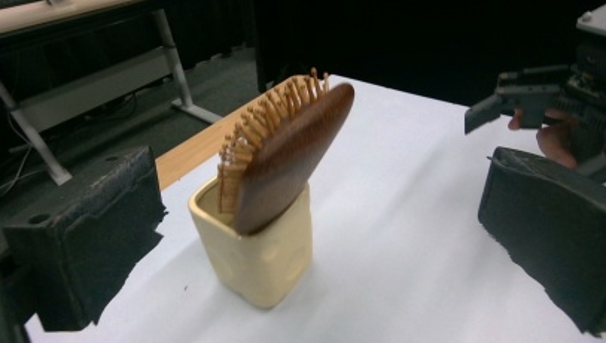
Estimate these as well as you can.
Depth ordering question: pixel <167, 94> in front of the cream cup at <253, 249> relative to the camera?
No
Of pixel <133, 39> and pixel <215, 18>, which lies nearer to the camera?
Pixel <133, 39>
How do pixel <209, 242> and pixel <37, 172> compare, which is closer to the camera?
Pixel <209, 242>
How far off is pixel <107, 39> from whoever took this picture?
~5.4ft
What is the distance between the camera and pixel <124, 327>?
~1.0ft
